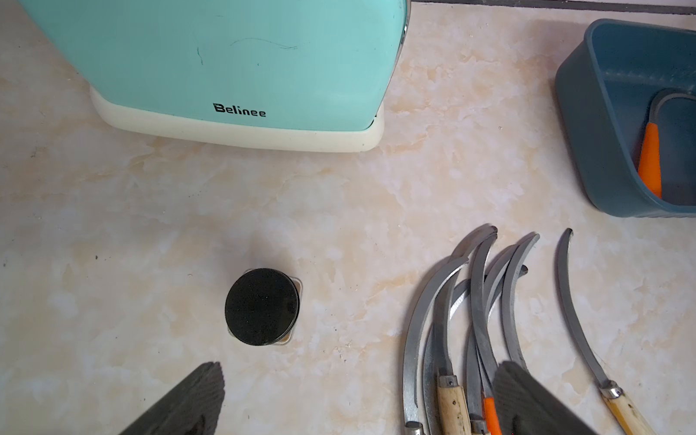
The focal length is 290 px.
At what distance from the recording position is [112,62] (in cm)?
20.7

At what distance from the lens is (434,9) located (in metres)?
0.42

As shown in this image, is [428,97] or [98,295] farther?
[428,97]

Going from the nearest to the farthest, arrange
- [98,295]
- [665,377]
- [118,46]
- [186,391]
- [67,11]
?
[186,391]
[67,11]
[118,46]
[98,295]
[665,377]

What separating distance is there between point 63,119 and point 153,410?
0.33 meters

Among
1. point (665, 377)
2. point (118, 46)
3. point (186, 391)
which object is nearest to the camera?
point (186, 391)

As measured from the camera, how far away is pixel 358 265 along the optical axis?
296 mm

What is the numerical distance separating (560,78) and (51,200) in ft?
1.98

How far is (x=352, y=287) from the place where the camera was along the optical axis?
0.29 m

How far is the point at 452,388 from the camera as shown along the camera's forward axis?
10.24 inches

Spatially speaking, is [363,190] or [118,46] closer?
[118,46]

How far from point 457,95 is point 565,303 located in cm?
26.9

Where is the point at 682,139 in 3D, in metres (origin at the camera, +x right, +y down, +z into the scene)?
(0.518, -0.112, 0.433)

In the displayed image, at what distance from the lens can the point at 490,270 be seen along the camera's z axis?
0.32 m

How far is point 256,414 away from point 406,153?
0.28 meters

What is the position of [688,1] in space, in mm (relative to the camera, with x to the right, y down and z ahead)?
(698, -413, 572)

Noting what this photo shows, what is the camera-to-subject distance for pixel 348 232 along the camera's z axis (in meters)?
0.30

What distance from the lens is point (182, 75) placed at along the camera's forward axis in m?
0.22

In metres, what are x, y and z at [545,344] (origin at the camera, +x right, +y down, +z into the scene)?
(0.213, 0.128, 0.309)

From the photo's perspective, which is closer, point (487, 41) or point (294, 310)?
point (294, 310)

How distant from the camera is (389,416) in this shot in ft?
0.87

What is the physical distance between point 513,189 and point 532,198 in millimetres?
27

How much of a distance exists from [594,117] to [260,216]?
0.41 metres
